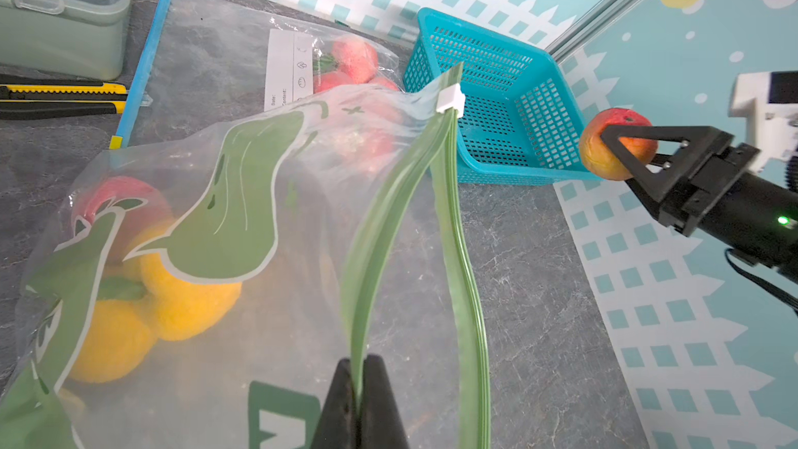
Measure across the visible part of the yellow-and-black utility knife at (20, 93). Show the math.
True size ≈ 4.0 cm
Opposite edges: (19, 120), (21, 76)
Size in the image = √((21 - 19)² + (120 - 76)²) = 44 px
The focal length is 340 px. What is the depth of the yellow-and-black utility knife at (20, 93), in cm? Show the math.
Depth = focal length × true size / size in the image = 340 × 4.0 / 44 = 30.9 cm
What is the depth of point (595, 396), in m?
0.516
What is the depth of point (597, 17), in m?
0.694
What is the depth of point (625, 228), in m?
0.641
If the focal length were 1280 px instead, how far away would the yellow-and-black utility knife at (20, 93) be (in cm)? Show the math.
Depth = focal length × true size / size in the image = 1280 × 4.0 / 44 = 116.4 cm
